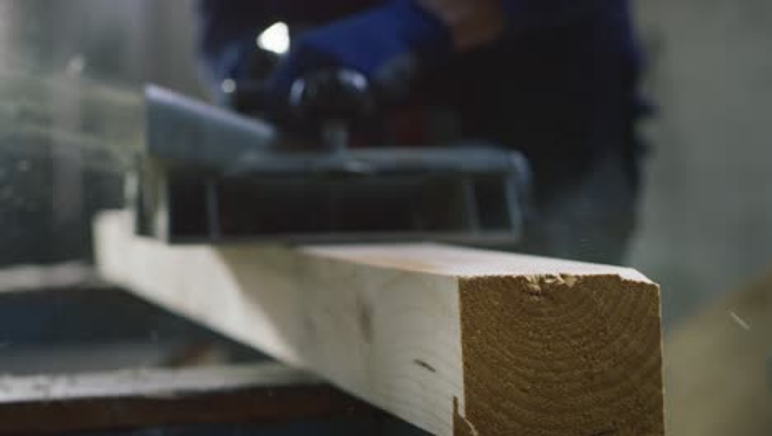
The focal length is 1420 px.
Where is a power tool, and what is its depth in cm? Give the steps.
Position in the image: (317, 174)
Edge pixels: (139, 157), (528, 190)
Size in pixels = √((528 - 139)² + (190 - 157)²) = 390 px
Actual size ≈ 28.0 cm
Depth = focal length · actual size / size in pixels = 1420 · 28.0 / 390 = 101.9 cm
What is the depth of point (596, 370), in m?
0.679
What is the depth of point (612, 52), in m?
1.304
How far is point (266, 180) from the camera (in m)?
1.009
